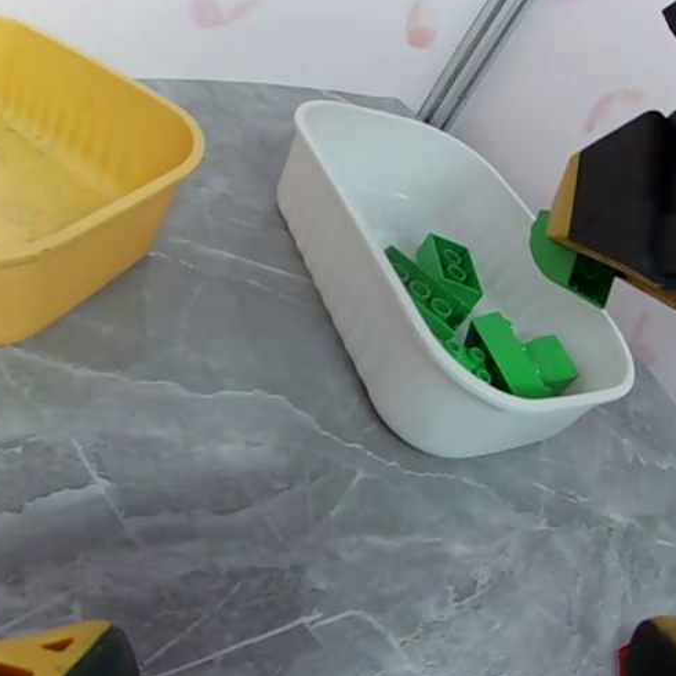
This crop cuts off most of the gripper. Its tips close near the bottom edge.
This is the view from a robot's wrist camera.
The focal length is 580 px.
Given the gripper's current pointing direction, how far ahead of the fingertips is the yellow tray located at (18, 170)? Around 23.4 centimetres
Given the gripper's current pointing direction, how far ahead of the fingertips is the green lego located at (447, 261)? Around 30.0 centimetres
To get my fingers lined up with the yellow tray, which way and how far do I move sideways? 21.2 centimetres left
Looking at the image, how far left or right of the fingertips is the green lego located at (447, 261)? 4.0 centimetres right
